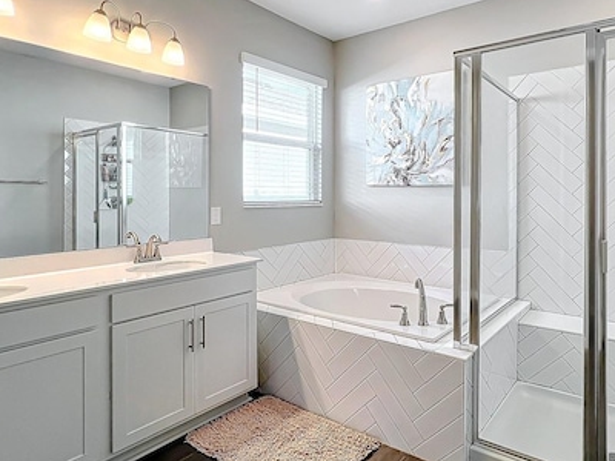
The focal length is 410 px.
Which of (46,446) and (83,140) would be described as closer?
(46,446)

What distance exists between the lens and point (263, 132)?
10.4ft

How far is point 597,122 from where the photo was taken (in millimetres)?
1534

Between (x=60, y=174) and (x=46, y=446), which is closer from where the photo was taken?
(x=46, y=446)

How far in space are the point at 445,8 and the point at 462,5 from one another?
0.13 m

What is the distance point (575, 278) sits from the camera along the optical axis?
2259 millimetres

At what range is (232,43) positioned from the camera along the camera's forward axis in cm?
287

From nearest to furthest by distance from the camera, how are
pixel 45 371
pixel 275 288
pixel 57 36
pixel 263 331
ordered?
1. pixel 45 371
2. pixel 57 36
3. pixel 263 331
4. pixel 275 288

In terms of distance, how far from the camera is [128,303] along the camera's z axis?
197 cm

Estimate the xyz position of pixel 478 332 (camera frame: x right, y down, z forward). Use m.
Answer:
(0.87, 0.51, 2.00)

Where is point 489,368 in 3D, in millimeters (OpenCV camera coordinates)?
(945, 704, 2054)

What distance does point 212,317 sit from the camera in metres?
2.29

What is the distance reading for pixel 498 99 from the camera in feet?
7.36

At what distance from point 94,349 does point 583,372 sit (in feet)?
6.70

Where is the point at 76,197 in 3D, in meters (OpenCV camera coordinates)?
(-1.11, -0.18, 2.29)

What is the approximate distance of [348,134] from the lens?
11.6 ft

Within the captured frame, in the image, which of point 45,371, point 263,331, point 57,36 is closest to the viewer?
point 45,371

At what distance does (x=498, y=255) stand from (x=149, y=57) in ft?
7.72

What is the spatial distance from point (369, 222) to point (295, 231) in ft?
2.02

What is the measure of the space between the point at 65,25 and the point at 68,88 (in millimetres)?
308

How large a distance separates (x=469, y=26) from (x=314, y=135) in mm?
1505

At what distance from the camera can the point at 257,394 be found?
2.75 m

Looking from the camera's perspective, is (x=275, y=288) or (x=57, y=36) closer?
(x=57, y=36)
